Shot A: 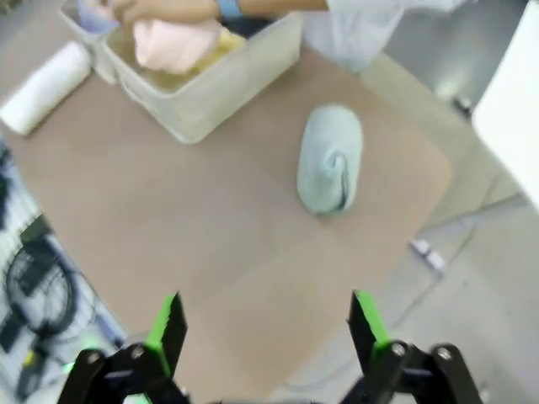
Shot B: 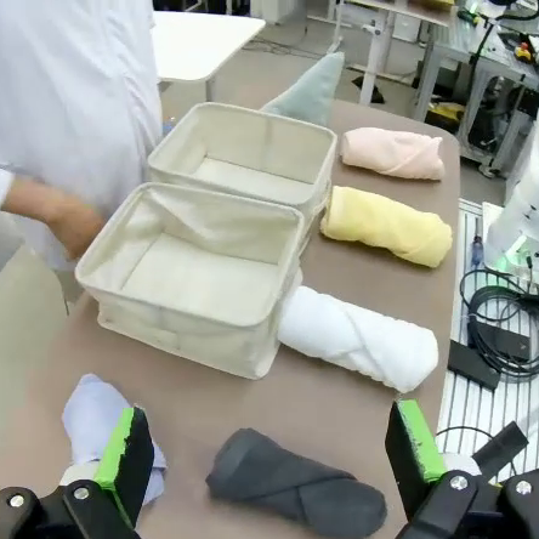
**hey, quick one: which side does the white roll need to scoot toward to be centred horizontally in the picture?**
Left.

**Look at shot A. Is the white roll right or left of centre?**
Left.

